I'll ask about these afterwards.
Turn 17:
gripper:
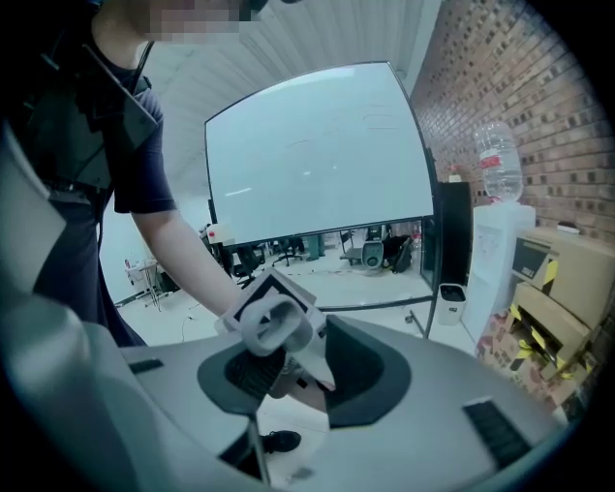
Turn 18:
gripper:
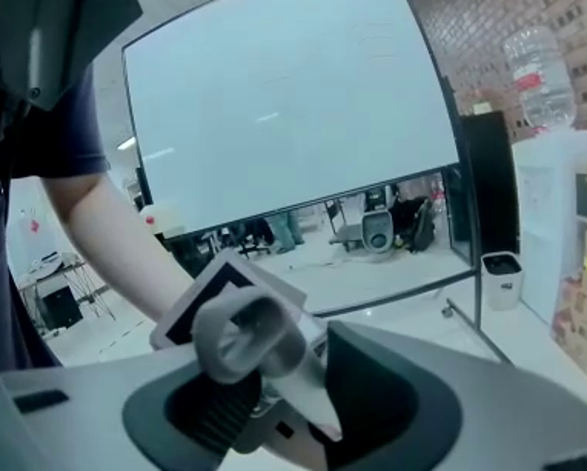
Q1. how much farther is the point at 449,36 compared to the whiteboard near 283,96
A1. around 20.9 inches

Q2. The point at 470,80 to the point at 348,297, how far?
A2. around 75.1 inches

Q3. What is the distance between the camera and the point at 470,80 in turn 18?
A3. around 49.3 inches

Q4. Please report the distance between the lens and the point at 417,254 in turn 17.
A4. around 61.5 inches

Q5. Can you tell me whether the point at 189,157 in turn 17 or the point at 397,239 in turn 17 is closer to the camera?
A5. the point at 397,239 in turn 17

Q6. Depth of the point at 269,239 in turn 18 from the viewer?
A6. around 131.1 inches

